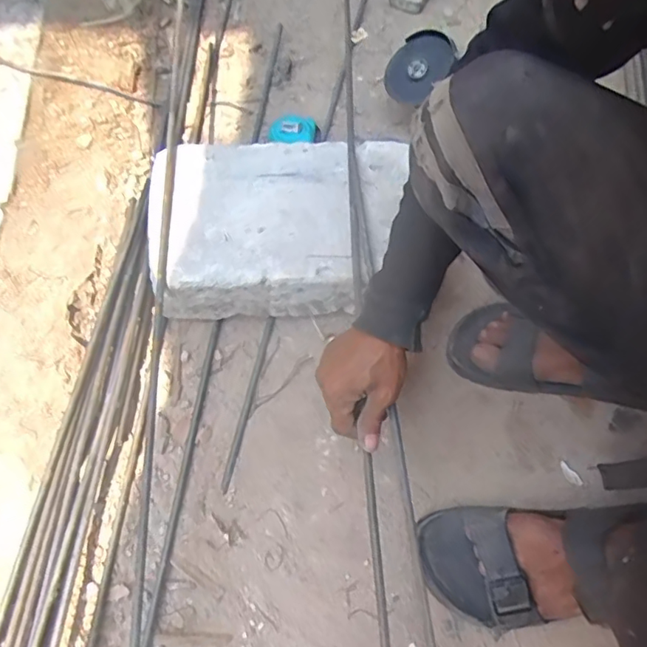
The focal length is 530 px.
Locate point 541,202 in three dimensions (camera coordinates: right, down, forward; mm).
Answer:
(139, -78, 340)

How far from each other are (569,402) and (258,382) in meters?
0.37

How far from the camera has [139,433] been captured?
0.61 meters

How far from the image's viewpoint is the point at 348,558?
0.56m

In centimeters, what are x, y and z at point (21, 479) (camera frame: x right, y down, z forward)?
(-31.2, 16.1, 55.0)

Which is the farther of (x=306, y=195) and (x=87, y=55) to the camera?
(x=87, y=55)

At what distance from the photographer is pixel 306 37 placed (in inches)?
35.41

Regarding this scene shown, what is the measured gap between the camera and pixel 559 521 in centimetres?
52.6

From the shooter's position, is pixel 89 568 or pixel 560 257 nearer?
pixel 560 257

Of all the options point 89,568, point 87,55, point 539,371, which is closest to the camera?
point 89,568

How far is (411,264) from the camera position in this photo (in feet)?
1.63

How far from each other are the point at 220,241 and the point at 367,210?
173 mm

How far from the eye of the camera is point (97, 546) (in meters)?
0.56

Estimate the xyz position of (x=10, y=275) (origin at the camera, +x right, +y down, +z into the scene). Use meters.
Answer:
(-0.386, -0.059, 0.657)

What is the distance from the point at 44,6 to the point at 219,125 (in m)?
0.40

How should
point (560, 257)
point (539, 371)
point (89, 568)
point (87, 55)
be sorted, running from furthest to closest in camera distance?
point (87, 55)
point (539, 371)
point (89, 568)
point (560, 257)

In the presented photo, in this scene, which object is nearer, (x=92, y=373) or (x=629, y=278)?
(x=629, y=278)

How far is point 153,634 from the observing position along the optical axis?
534 mm

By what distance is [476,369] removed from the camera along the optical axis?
0.62m

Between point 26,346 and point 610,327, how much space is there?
0.60 meters

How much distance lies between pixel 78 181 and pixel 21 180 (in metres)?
0.07

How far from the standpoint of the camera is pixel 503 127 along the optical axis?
0.32 m

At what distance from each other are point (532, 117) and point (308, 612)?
495 millimetres
